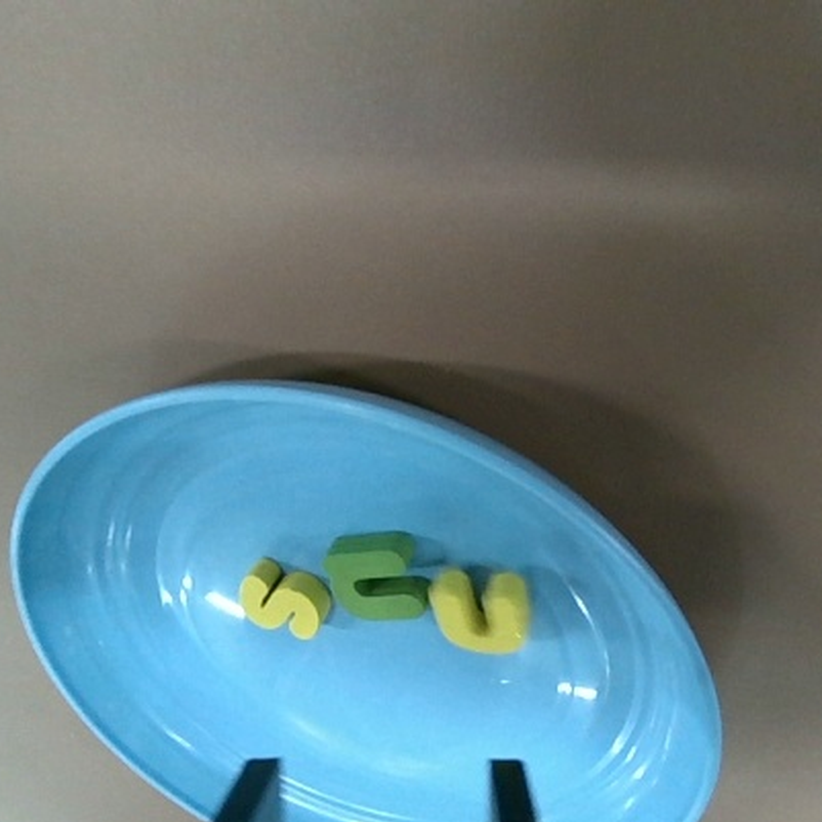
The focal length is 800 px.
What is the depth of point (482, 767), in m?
0.243
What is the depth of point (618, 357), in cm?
16.3
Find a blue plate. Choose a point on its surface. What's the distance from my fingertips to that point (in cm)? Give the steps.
Where the fingertips would meet: at (383, 801), depth ≈ 16.4 cm
Blue plate: at (146, 517), depth ≈ 21.5 cm
Forward = object depth - fingertip depth = 21.5 - 16.4 = 5.1 cm
Right of the fingertips ≈ -6.7 cm
Down from the fingertips ≈ -5.8 cm
Distance = √(forward² + right² + down²) = √(5.1² + (-6.7)² + (-5.8)²) = 10.2 cm
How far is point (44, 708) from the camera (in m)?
0.306
